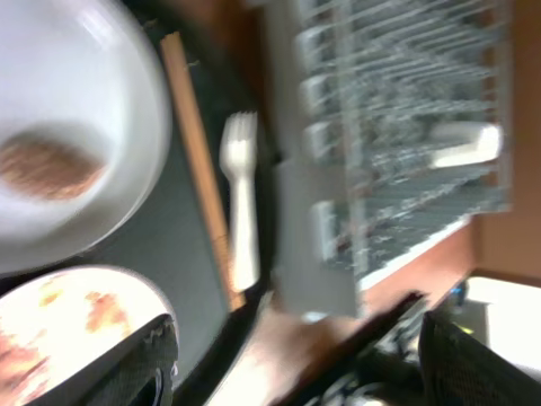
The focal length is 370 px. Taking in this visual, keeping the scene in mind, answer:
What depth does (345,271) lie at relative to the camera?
0.328 metres

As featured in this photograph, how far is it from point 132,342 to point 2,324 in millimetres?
191

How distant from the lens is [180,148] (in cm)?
30.8

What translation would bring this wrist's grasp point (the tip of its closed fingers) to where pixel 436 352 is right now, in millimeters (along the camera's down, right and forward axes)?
(1, 31, -14)

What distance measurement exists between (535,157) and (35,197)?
75.8 centimetres

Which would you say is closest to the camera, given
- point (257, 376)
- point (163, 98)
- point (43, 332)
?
point (43, 332)

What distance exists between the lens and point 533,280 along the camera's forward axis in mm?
719

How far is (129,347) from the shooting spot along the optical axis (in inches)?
2.98

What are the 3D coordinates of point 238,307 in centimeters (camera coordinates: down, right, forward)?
(9.8, -2.9, 34.8)

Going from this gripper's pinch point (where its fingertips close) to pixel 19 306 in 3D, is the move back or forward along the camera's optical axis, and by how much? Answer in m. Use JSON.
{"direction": "forward", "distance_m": 0.129}

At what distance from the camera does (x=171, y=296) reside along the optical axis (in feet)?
1.011

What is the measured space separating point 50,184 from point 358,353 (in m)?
0.403

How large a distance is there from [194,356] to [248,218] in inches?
5.10

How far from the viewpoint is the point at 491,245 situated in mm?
767

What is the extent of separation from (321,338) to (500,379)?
1.352 feet

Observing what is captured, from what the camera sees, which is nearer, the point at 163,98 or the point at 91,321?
the point at 91,321

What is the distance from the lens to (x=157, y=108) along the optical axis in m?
0.272

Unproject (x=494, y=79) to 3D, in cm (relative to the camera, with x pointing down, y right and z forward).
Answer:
(-21.9, 39.6, 61.2)

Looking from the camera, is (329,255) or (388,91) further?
(388,91)

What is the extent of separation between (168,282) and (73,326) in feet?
0.255

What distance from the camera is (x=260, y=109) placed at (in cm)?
35.1

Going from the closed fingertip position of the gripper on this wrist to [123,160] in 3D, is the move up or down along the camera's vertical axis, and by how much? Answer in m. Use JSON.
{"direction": "up", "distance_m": 0.064}

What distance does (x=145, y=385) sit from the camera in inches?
3.18

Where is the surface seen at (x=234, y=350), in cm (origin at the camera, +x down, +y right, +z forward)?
(13.4, -3.2, 33.6)

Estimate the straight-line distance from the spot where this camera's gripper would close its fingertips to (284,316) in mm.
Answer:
321

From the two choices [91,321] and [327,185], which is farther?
[327,185]

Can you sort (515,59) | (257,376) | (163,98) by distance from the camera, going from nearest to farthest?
(163,98) < (257,376) < (515,59)
